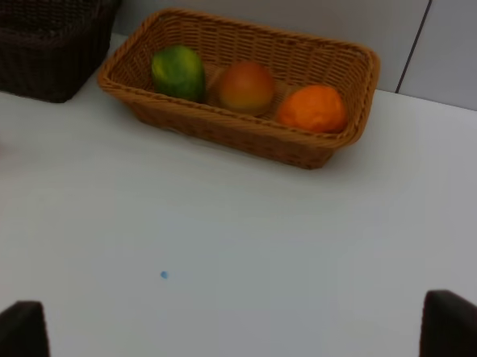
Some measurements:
How far must the fingertips go to be at the light basket at column 235, row 134, in cm?
Around 40.8 cm to the light basket at column 235, row 134.
